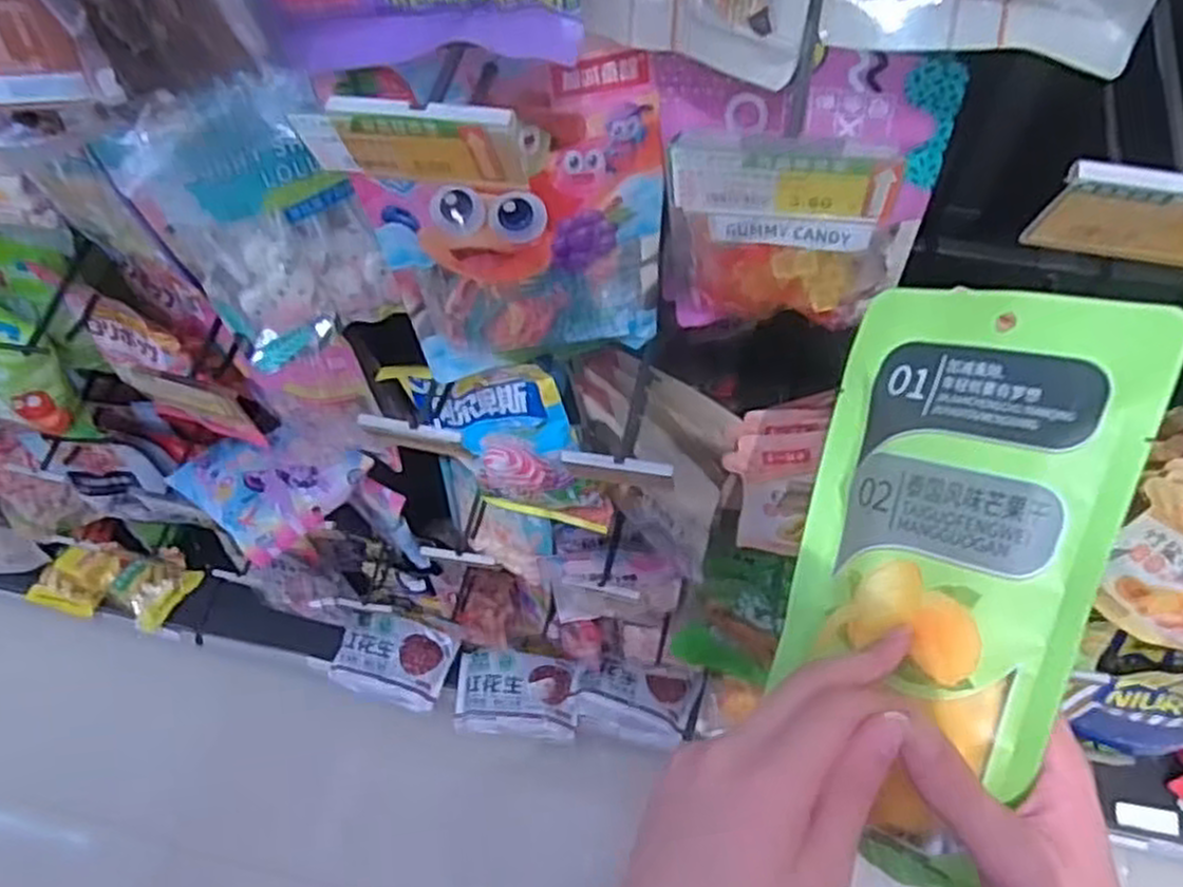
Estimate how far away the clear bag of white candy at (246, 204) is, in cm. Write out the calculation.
Edge pixels: (173, 96), (303, 355)
Real span ≈ 18.4 cm
Span in the image = sqrt((303 - 173)^2 + (355 - 96)^2) = 290 px
Focal length ≈ 830 px
Distance from the camera = focal length * real span / span in the image = 830 * 18.4 / 290 = 52.7 cm
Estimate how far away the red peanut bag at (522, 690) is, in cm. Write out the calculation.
Edge pixels: (455, 699), (574, 699)
Real span ≈ 19.7 cm
Span in the image = 574 - 455 = 119 px
Distance from the camera = focal length * real span / span in the image = 830 * 19.7 / 119 = 137.4 cm
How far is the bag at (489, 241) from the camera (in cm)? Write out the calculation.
Edge pixels: (316, 86), (656, 86)
Real span ≈ 20.5 cm
Span in the image = 656 - 316 = 340 px
Distance from the camera = focal length * real span / span in the image = 830 * 20.5 / 340 = 50.0 cm
